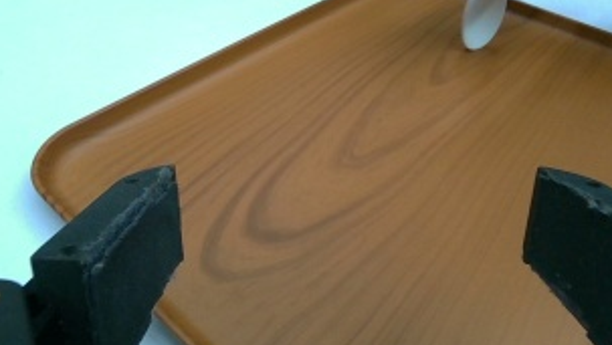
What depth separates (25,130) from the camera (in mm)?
256

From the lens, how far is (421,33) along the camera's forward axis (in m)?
0.348

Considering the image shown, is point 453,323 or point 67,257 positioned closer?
point 67,257

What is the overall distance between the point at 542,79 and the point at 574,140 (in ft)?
0.209

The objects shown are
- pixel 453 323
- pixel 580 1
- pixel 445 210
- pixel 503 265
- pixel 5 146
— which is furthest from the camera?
pixel 580 1

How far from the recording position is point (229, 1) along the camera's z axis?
37.7cm

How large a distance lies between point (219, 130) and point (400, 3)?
221 mm

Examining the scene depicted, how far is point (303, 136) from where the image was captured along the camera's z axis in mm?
259

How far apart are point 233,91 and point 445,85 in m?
0.145

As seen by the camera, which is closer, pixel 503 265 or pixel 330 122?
pixel 503 265

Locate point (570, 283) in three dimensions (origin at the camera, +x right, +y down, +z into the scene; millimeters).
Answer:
(50, 21, 82)

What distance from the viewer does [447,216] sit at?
0.734ft

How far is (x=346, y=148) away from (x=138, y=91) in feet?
0.420

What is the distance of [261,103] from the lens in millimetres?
277

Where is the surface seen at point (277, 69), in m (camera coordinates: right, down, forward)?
(-0.019, -0.072, 0.304)

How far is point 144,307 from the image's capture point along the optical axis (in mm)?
83

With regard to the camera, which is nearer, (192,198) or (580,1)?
(192,198)

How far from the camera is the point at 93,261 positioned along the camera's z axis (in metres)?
0.066

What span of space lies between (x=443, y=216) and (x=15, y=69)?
291mm

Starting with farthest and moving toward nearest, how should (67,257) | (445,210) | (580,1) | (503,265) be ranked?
1. (580,1)
2. (445,210)
3. (503,265)
4. (67,257)

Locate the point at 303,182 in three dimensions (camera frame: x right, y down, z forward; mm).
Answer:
(-1, 5, 235)

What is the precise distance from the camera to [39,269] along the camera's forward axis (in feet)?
0.213

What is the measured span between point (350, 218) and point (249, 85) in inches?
4.81
